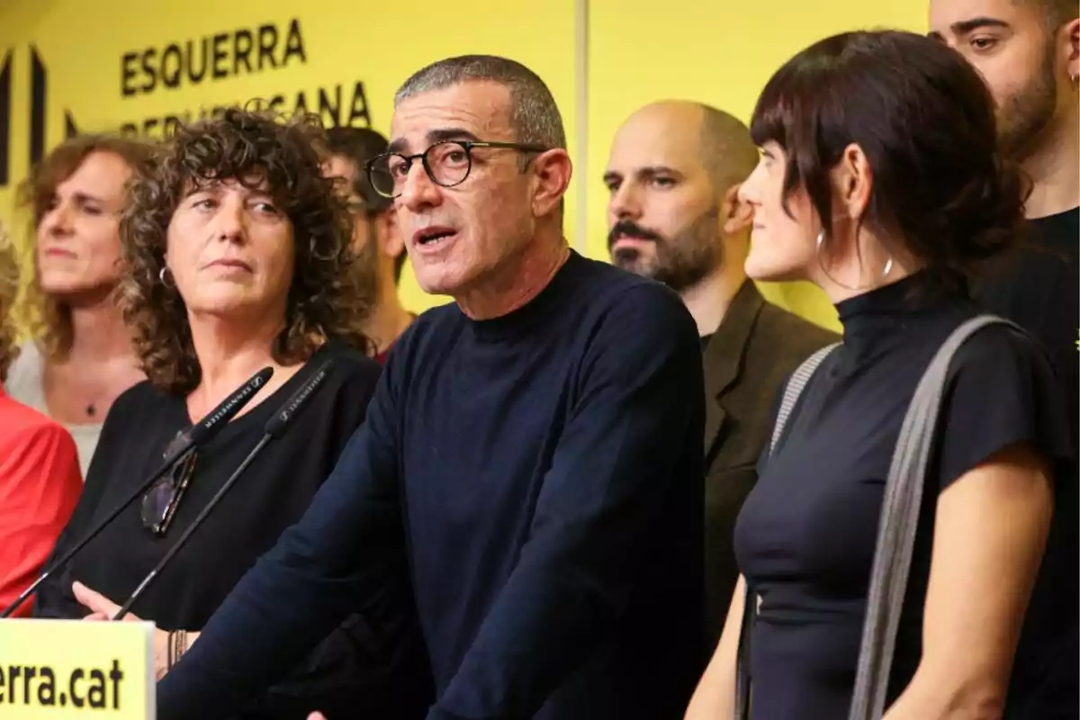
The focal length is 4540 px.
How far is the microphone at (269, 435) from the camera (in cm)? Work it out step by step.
Opposite edges: (333, 361), (115, 615)
Actual size across the line of sight ~ 34.4 cm
Size in pixels = sqrt((333 - 115)**2 + (615 - 361)**2) = 335 px
Distance = focal length * actual size / size in pixels = 4540 * 34.4 / 335 = 466.2 cm
